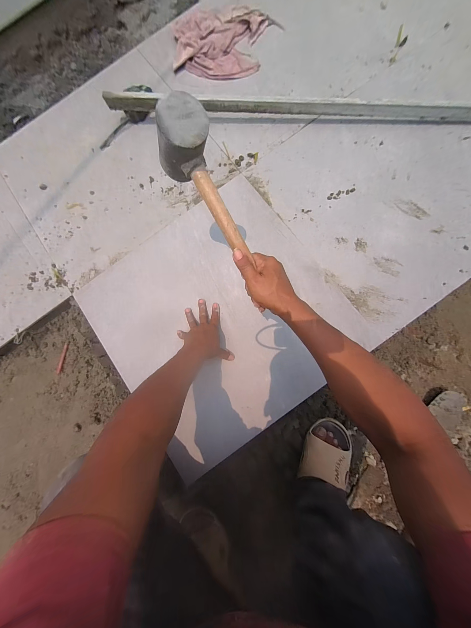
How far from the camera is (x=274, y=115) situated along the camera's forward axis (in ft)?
2.097

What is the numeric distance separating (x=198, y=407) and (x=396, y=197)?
2.456 feet

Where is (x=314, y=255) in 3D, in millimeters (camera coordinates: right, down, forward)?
(209, -155, 593)

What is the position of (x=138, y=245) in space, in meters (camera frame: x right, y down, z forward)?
(-0.279, -0.196, 0.644)

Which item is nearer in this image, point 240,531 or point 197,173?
point 197,173

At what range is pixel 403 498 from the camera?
0.777 ft

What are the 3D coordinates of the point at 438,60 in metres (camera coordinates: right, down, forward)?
(0.549, -0.686, 0.607)

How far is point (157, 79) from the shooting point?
2.291ft

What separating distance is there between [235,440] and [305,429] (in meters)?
0.176

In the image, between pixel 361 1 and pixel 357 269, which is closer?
pixel 357 269

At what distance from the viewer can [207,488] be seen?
552 millimetres

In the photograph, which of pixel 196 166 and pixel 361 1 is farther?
pixel 361 1

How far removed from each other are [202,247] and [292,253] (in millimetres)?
245

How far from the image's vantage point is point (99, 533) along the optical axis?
6.82 inches

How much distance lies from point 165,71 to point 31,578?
107.9 cm

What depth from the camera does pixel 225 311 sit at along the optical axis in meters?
0.600

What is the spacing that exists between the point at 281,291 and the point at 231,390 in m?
0.334

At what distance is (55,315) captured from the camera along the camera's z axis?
2.210ft

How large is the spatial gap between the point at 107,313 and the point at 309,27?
102.0 cm

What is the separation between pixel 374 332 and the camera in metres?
0.562

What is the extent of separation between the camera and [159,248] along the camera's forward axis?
2.087ft

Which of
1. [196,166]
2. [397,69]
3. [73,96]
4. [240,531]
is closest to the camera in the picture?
[196,166]

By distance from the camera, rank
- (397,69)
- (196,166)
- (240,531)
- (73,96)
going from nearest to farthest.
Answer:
(196,166) < (240,531) < (397,69) < (73,96)
